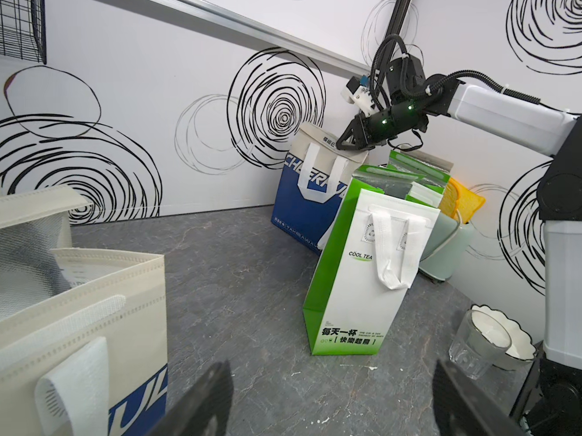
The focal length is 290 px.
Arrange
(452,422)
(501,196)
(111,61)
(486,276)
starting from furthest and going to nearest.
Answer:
1. (486,276)
2. (501,196)
3. (111,61)
4. (452,422)

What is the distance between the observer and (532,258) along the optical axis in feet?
2.137

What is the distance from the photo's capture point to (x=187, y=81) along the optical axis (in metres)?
0.658

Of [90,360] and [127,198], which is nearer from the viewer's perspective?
[90,360]

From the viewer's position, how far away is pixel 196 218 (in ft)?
2.450

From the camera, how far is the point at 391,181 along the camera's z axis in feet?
1.397

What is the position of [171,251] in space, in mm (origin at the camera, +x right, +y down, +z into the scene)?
(-230, 62, 626)

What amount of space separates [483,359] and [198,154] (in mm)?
737

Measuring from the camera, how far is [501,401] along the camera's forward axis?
1.570 feet

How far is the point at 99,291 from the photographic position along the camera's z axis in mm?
166

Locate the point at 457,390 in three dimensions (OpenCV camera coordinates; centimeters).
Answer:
(4.5, 4.3, 7.4)

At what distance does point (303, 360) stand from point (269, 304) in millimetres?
120

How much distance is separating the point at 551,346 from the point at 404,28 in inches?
34.21

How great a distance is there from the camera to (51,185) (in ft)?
2.022

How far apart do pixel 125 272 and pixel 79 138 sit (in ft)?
1.818

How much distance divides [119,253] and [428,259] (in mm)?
713

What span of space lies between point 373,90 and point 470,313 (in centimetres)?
46.7

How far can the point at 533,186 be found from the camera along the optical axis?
2.081ft

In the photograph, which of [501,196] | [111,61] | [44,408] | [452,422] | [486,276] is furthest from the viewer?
[486,276]

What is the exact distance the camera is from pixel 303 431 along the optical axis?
388 mm

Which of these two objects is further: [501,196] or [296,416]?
[501,196]

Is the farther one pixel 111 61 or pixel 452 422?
pixel 111 61

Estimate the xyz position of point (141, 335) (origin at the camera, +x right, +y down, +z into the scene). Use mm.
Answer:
(-88, 66, 195)
